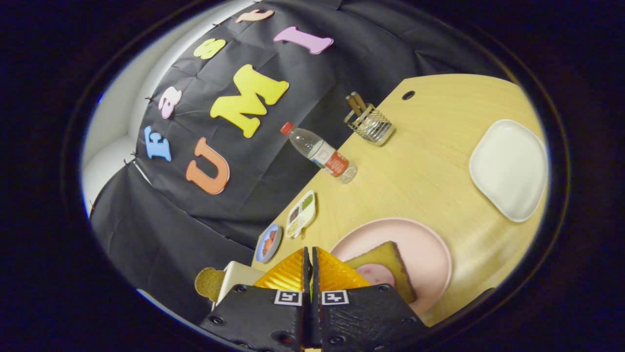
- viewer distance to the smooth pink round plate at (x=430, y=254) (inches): 5.0
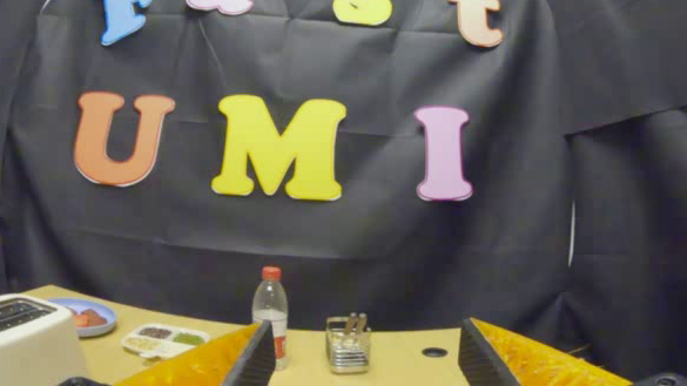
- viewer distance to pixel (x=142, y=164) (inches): 39.6
